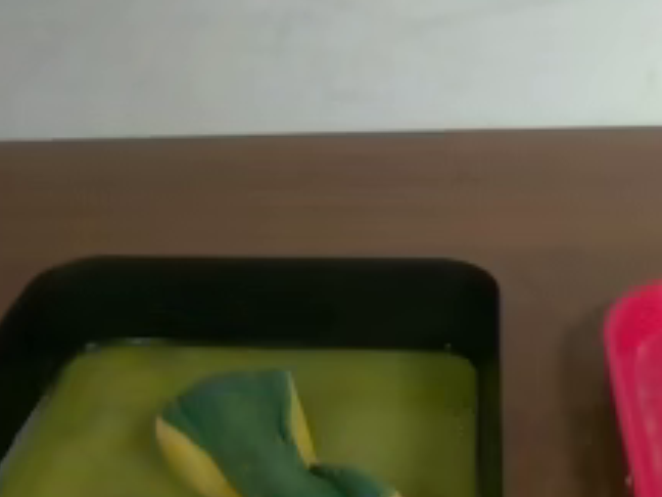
Point [424, 44] is farther from the camera than point [338, 360] by 18.2 cm.
In this image, the depth of point [639, 197] is roughly 52.3 cm.
The 3D distance between point [559, 182] and point [639, 197] comes to 4.5 cm.
The camera's distance to point [436, 185] comes out to 55.0 cm.
The depth of point [65, 394] is 40.5 cm.
From the viewpoint of this photo, point [559, 182] is 54.4 cm away.
